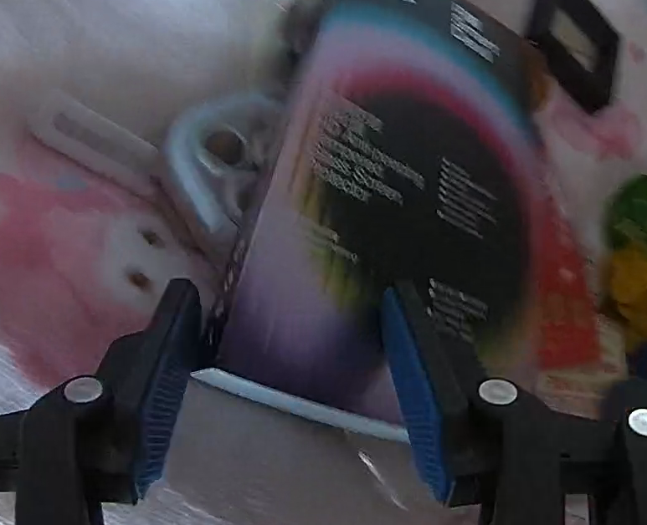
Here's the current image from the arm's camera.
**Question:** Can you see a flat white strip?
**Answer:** Yes.

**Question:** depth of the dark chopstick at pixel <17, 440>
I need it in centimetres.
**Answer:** No dark chopstick in view, so I can't say.

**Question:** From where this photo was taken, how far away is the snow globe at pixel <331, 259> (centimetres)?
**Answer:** I can't tell, because I don't see any snow globe.

